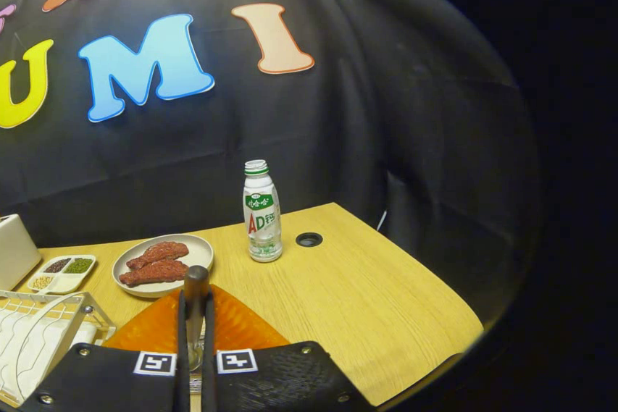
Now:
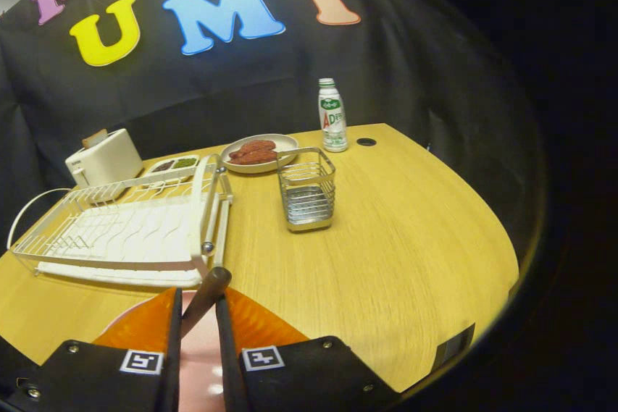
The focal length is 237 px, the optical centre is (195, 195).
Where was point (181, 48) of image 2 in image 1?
[88, 113]
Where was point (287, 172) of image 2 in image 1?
hidden
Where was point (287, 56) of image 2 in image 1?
[214, 120]
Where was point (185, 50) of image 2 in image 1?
[91, 115]
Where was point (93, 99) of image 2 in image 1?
out of view
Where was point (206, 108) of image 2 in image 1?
[110, 192]
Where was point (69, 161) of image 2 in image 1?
out of view
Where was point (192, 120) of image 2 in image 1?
[93, 206]
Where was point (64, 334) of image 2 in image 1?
out of view
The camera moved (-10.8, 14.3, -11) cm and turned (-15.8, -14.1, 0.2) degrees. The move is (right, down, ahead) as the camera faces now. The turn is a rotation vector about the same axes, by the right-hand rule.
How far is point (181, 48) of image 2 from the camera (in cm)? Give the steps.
Match in image 1: (88, 113)
Lens distortion: too large to triangulate
Estimated depth ≈ 60.9 cm
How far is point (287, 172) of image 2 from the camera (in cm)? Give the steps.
Match in image 1: hidden, so can't triangulate
Estimated depth ≈ 46.3 cm
